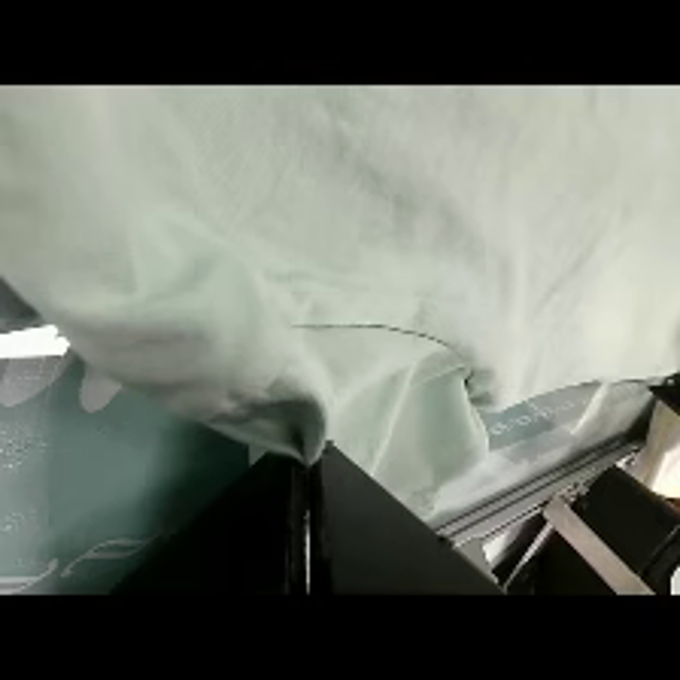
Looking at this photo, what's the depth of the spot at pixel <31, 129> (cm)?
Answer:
That's 11.4 cm.
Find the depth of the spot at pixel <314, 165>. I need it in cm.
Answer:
Close to 17.3 cm.
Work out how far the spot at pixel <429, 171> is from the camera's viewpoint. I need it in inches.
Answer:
Maybe 8.0 in.
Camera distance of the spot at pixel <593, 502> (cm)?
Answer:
Its depth is about 60.4 cm.
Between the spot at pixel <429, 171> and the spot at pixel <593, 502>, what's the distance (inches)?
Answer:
It's about 18.9 in.
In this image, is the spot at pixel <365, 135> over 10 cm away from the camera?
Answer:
yes
